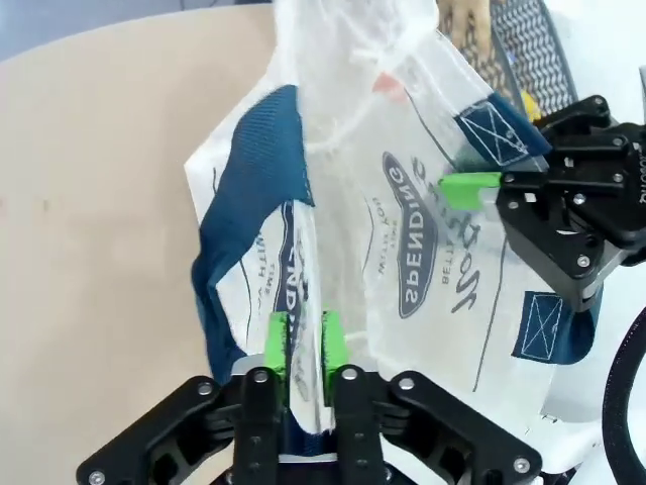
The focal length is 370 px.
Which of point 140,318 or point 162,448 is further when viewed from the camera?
point 140,318

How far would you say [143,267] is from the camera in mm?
342

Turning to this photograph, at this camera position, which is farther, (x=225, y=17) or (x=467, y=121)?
(x=225, y=17)

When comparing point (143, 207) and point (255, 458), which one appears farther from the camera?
point (143, 207)

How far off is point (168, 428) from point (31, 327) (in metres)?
0.34

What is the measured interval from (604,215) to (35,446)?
1.733ft

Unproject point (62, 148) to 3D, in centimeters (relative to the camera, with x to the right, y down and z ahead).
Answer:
(-27.1, -10.3, 30.4)

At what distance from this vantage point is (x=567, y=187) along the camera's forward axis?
12.9 centimetres

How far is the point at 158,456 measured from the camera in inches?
2.91

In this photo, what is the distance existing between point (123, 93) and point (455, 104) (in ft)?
1.10

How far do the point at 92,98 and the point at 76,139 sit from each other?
0.05 m

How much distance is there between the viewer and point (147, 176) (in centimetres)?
34.3

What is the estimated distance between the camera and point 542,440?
0.55 meters

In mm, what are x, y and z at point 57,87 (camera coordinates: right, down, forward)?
(-288, -173, 296)

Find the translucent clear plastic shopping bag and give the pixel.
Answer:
[404,254]

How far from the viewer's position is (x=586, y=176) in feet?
0.40

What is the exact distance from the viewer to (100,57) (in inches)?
12.36

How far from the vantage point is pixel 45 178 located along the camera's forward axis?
297 mm
